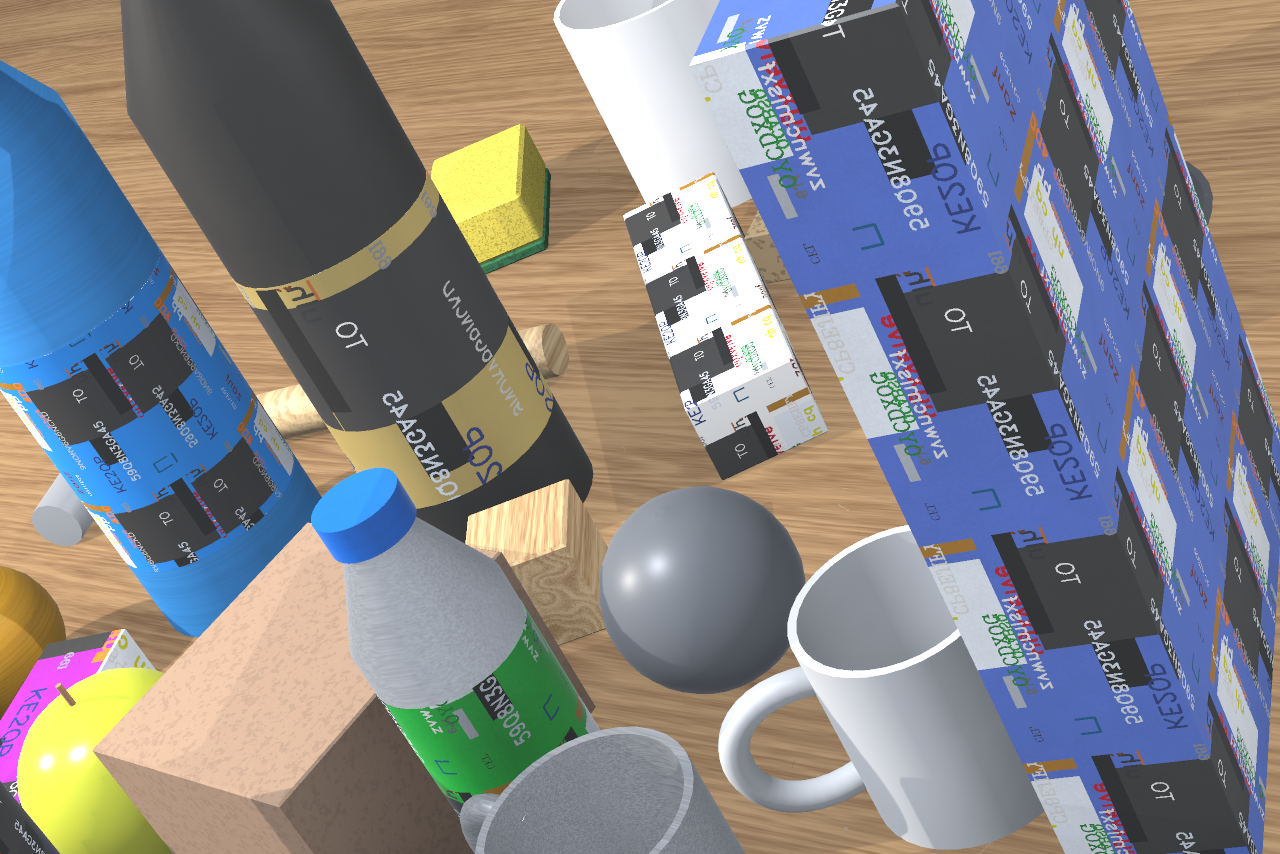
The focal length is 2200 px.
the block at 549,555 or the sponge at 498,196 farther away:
the sponge
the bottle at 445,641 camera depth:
26.7 in
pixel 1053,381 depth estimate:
20.7 in
